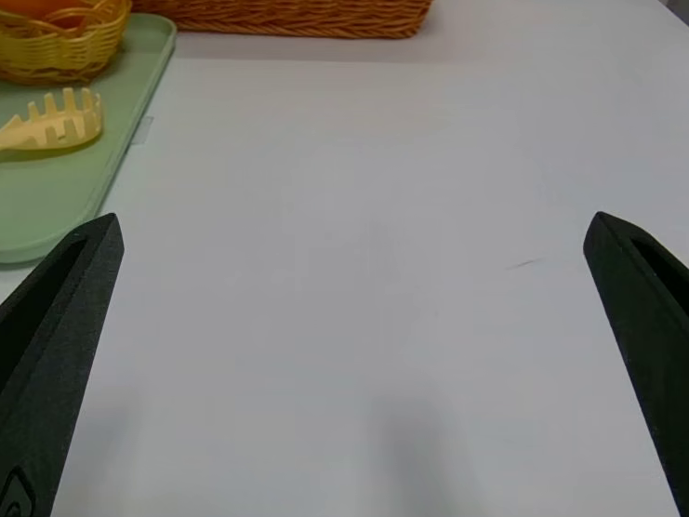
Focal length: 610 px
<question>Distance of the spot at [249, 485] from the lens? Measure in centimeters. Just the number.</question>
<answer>18.8</answer>
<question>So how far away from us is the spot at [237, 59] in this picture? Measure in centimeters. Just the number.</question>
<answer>40.6</answer>
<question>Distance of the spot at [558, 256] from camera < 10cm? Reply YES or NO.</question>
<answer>NO</answer>
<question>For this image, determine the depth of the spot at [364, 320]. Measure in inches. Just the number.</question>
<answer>9.5</answer>
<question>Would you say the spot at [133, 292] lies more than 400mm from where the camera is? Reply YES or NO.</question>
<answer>NO</answer>
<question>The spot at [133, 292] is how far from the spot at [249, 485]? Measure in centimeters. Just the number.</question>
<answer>9.9</answer>
